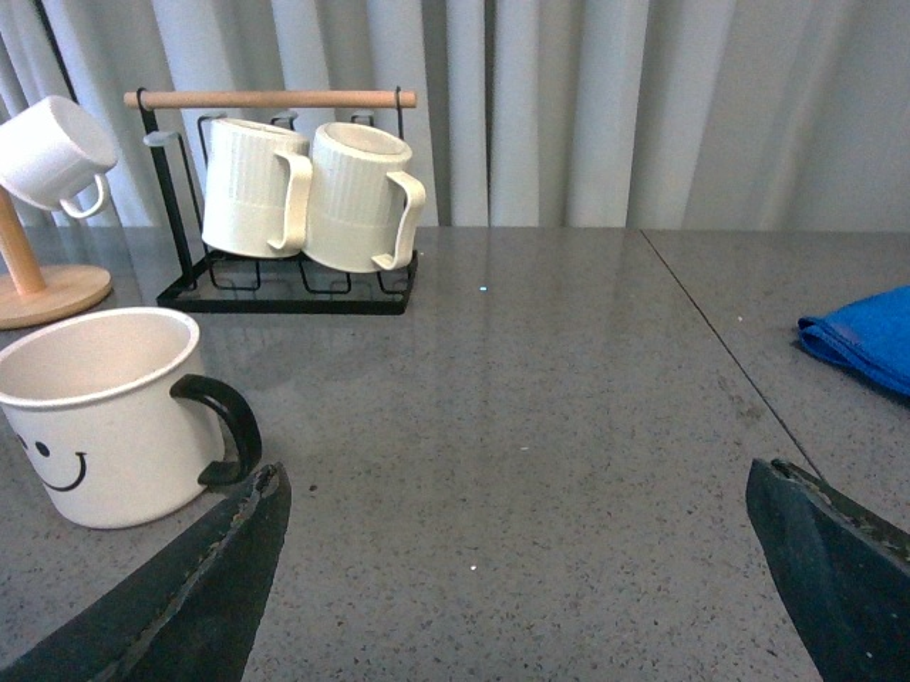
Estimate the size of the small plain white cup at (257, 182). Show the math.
Real span ≈ 10.4 cm
Edges: (251, 255), (263, 124)
Apparent span = sqrt((263 - 251)^2 + (255 - 124)^2) = 132 px
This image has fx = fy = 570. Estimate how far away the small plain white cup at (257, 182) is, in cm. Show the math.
Depth = focal length * real span / apparent span = 570 * 10.4 / 132 = 44.9 cm
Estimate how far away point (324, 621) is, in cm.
24.8
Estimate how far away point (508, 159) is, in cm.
70.0
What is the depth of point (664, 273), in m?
0.59
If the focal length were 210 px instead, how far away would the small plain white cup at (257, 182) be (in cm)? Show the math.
Depth = focal length * real span / apparent span = 210 * 10.4 / 132 = 16.5 cm
